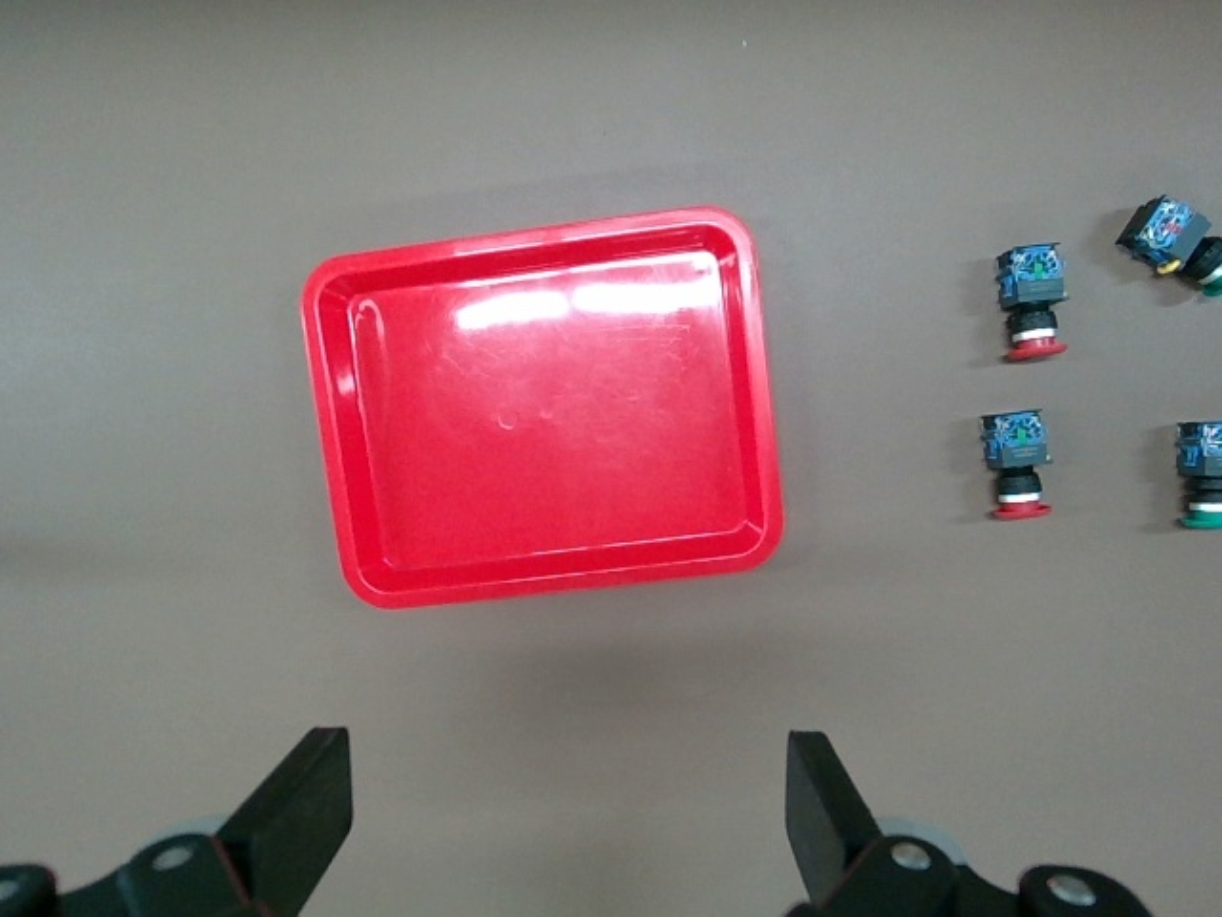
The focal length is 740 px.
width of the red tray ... 13.0 inches
